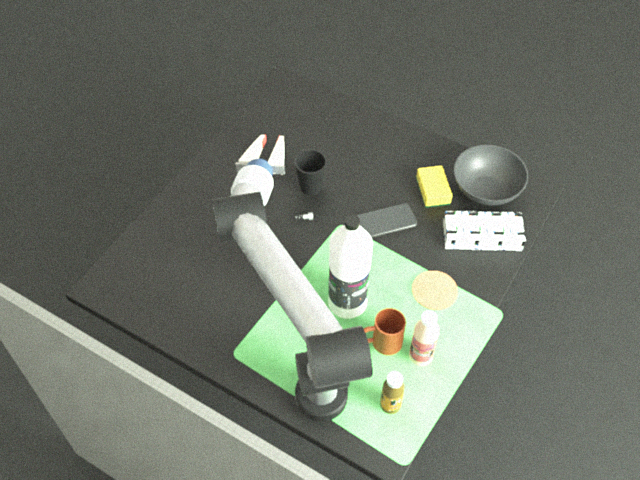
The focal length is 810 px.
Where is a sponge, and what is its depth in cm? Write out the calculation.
Pixel: (433, 186)
Edges: (420, 191), (447, 182)
Apparent size = √((447 − 420)² + (191 − 182)²) = 28 px
Physical size ≈ 7.4 cm
Depth = focal length × physical size / apparent size = 810 × 7.4 / 28 = 214.1 cm
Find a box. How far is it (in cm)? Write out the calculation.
Pixel: (483, 230)
Edges: (444, 229), (523, 231)
Apparent size = √((523 − 444)² + (231 − 229)²) = 79 px
Physical size ≈ 18.7 cm
Depth = focal length × physical size / apparent size = 810 × 18.7 / 79 = 191.7 cm
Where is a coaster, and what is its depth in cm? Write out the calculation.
Pixel: (434, 290)
Edges: (412, 290), (457, 290)
Apparent size = 457 − 412 = 45 px
Physical size ≈ 10.4 cm
Depth = focal length × physical size / apparent size = 810 × 10.4 / 45 = 187.2 cm
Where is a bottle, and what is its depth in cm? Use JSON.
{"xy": [392, 393], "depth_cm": 161.1}
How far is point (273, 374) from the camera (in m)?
1.74
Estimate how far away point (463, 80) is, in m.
3.16
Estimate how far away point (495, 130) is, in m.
3.01
